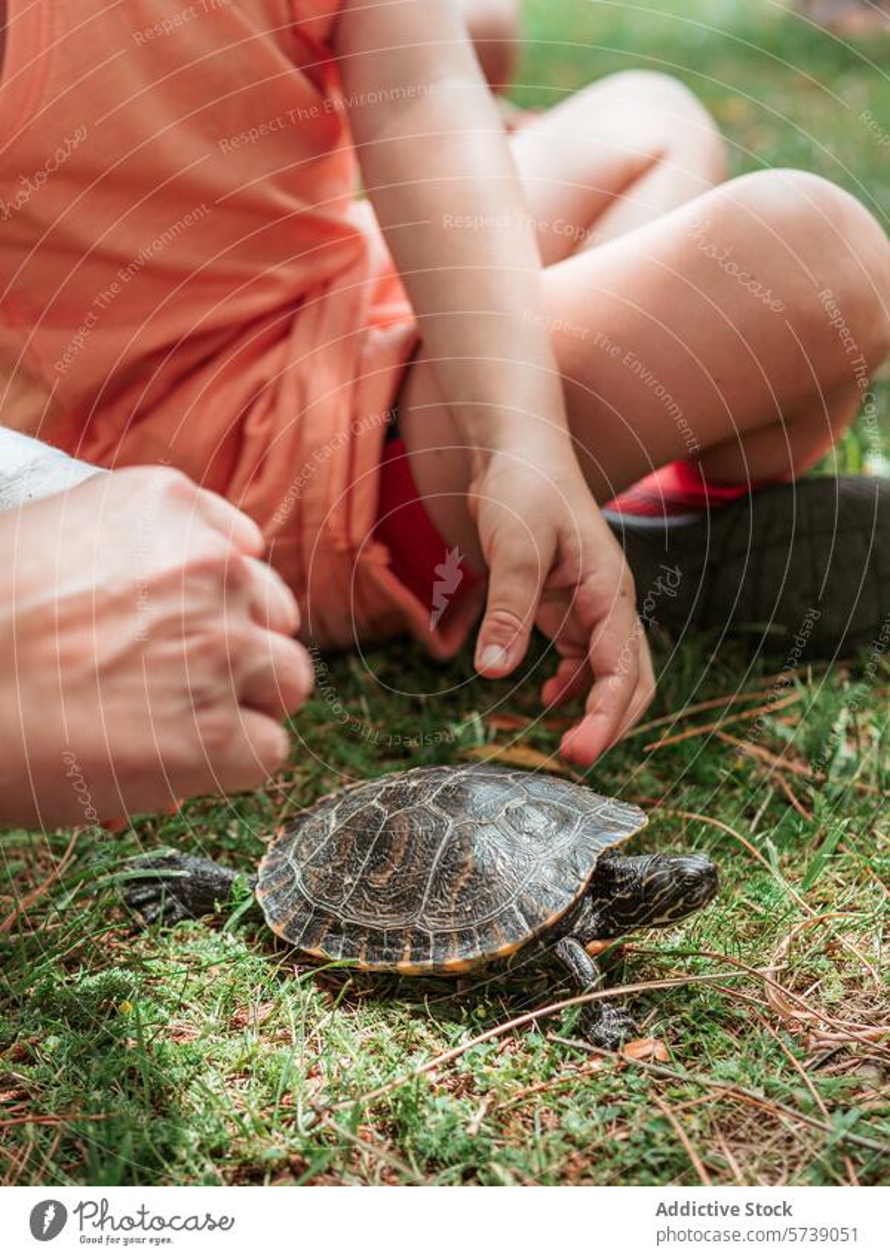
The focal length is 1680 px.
Seen from the camera, of the turtle shell and the spot at [843, 727] the further one is the spot at [843, 727].
Measured from the camera, the farther of the spot at [405, 918] and the spot at [218, 470] is the spot at [218, 470].
The distance from the camera to the spot at [304, 964] is 62.6 centimeters.
